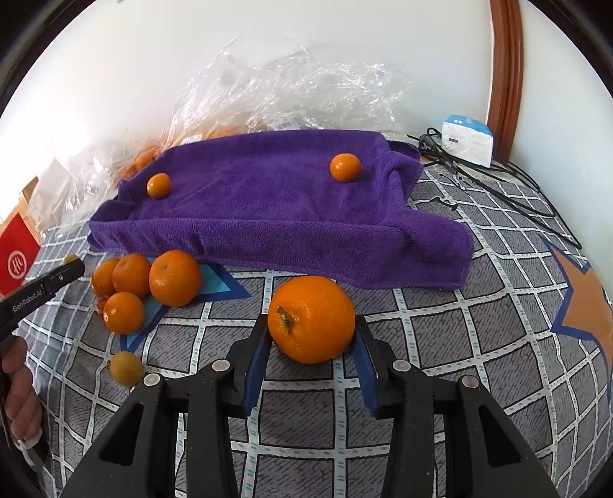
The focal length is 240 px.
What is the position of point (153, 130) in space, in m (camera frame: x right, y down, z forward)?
(-0.362, -0.300, 0.392)

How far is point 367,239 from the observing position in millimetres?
133

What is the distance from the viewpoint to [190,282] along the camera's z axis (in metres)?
0.14

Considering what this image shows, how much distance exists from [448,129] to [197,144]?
1.277ft

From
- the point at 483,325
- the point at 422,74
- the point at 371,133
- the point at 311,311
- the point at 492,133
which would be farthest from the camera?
the point at 492,133

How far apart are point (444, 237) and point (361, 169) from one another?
128 mm

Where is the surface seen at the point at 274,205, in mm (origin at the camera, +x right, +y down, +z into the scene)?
(-33, -50, 210)

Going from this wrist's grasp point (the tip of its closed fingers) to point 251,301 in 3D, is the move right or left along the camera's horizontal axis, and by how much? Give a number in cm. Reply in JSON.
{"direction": "left", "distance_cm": 4.0}

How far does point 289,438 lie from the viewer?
90 millimetres

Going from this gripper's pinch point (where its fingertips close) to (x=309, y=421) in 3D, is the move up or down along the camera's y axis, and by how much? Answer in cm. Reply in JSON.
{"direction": "down", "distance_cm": 4.2}

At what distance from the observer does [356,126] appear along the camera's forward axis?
13.31 inches

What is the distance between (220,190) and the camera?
0.24 meters

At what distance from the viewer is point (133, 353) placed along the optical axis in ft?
0.40

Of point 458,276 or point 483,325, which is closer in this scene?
point 483,325

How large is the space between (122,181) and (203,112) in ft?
0.69

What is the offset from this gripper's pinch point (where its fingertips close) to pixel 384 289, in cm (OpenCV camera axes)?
(4.6, -1.8, 1.7)

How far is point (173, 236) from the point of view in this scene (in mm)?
160

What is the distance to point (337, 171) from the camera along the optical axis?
223 mm

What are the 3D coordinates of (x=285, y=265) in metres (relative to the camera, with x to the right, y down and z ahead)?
(-0.017, 0.003, 0.158)

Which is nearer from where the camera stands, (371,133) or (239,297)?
(239,297)

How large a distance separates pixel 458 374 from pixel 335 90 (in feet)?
1.31

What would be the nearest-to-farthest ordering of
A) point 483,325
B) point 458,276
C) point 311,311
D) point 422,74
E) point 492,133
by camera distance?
point 311,311 < point 483,325 < point 458,276 < point 422,74 < point 492,133

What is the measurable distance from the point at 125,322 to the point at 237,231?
103 mm

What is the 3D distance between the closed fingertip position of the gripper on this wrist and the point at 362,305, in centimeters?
3.4

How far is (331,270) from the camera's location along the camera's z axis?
0.497 ft

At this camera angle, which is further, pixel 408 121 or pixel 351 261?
pixel 408 121
